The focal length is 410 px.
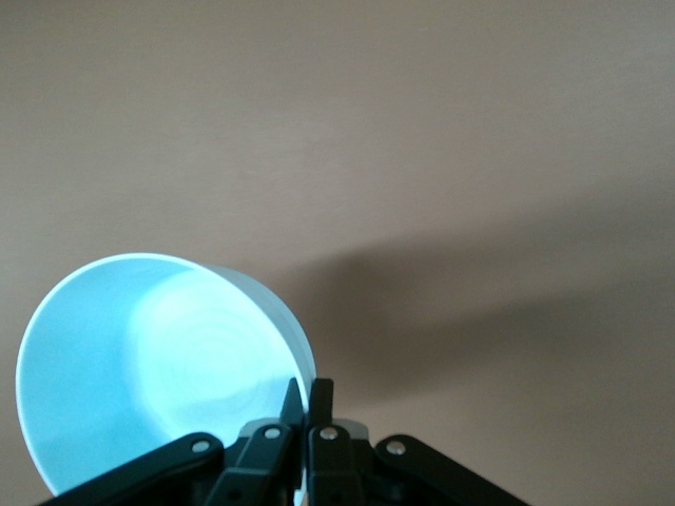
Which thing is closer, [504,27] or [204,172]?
[504,27]

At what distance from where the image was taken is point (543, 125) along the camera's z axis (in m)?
0.28

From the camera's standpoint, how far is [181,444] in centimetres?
11.0

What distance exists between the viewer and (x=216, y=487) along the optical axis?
9.0cm

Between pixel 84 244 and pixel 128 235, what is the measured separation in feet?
0.14

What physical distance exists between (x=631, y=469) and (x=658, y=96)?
10.71 inches

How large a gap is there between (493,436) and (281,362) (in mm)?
213

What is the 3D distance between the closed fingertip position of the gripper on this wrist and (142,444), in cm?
9.5

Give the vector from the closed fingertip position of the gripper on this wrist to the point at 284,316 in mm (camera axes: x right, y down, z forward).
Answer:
(-12, -34, 3)

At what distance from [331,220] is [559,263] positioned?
170 mm

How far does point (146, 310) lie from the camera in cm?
19.7

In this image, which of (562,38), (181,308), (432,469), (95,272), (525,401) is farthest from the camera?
(525,401)

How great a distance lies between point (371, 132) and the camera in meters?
0.30

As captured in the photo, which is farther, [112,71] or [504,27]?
[112,71]

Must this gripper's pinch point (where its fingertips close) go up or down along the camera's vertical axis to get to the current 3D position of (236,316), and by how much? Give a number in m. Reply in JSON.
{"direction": "up", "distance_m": 0.030}

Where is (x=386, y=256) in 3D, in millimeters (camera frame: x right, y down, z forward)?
(35, 2, 311)

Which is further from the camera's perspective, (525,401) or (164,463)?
(525,401)

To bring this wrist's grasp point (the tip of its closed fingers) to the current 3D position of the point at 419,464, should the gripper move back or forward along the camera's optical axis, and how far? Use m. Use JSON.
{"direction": "back", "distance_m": 0.062}

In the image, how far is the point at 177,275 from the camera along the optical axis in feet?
0.63

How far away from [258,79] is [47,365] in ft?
0.77

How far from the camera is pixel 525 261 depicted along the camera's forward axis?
11.74 inches

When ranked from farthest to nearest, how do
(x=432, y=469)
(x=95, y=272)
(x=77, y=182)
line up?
(x=77, y=182) → (x=95, y=272) → (x=432, y=469)

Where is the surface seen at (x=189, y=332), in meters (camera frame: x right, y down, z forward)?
(-0.074, 0.038, 0.199)

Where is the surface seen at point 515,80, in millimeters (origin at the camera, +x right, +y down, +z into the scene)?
(123, -122, 284)

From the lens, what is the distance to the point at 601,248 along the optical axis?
0.952 feet

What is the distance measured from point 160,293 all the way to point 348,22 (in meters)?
0.23

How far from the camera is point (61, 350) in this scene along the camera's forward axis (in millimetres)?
174
